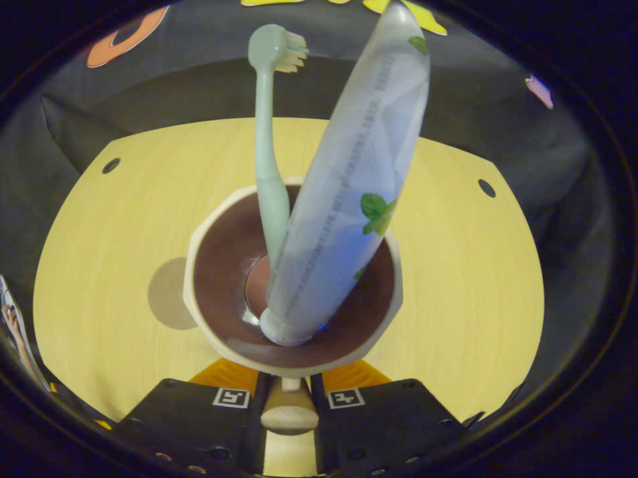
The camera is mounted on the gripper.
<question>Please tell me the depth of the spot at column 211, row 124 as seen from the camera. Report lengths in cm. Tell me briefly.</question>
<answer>29.6 centimeters.</answer>
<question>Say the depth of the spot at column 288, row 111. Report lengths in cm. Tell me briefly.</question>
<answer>Depth: 33.7 centimeters.</answer>
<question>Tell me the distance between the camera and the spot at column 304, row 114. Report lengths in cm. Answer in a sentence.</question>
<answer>I'd estimate 34.0 centimeters.</answer>
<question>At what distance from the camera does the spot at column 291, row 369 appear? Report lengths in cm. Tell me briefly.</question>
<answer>6.2 centimeters.</answer>
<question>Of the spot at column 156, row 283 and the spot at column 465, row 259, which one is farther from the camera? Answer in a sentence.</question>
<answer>The spot at column 465, row 259 is further.</answer>
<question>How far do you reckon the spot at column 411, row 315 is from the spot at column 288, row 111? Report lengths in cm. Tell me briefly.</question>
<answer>42.0 centimeters or so.</answer>
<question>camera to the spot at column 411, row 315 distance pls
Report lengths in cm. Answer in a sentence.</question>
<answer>The spot at column 411, row 315 sits about 19.7 centimeters away.</answer>
